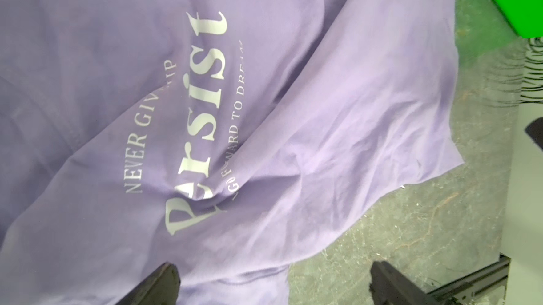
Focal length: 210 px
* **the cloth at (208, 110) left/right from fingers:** Left by 57mm.
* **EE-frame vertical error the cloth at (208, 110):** Up by 39mm.
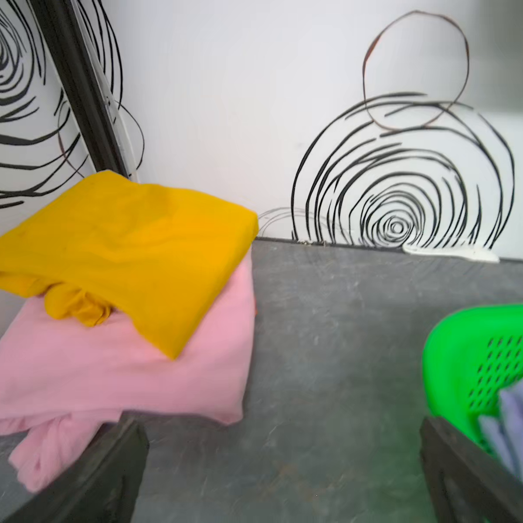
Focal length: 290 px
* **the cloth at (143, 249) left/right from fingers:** Left by 118mm.
